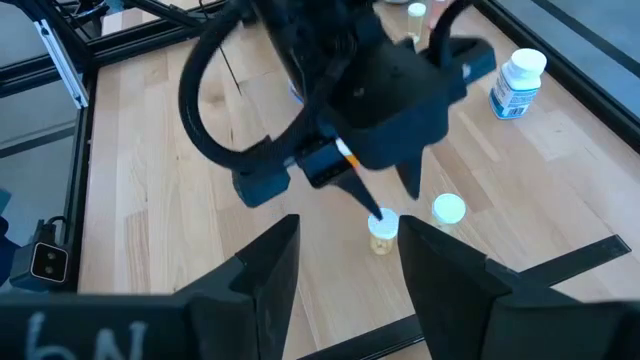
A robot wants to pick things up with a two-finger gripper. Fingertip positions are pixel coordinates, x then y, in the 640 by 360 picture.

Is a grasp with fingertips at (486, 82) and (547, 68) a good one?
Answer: Yes

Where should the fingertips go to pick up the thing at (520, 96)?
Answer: [[488, 77], [550, 81]]

